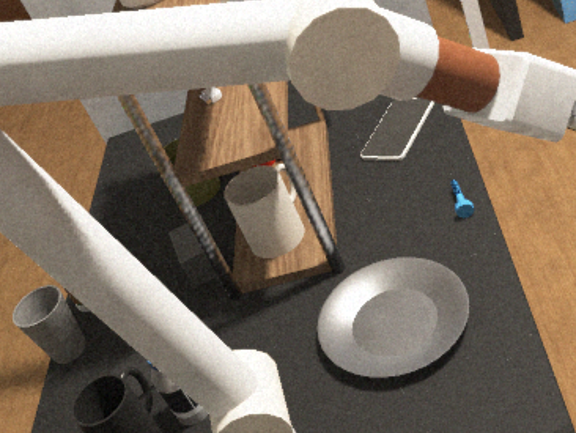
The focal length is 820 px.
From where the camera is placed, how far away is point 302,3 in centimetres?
53.2

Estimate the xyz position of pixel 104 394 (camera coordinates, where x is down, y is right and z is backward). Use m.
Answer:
(0.213, -0.221, -0.993)

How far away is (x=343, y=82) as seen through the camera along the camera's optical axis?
1.771ft

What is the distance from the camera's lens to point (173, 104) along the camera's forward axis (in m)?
1.615

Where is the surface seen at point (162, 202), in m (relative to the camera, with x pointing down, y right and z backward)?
(-0.025, -0.217, -1.416)

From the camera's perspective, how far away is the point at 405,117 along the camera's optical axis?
1.339 metres

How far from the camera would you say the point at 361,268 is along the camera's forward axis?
1.130 meters

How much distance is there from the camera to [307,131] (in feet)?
4.573

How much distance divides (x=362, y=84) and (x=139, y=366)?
2.287 feet

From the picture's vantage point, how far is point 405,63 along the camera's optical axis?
560 mm

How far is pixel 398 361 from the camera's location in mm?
982

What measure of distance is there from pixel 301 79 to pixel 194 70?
0.232 feet

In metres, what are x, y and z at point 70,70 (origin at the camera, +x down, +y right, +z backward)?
(-0.096, -0.143, -0.526)

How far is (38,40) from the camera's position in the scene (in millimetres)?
523
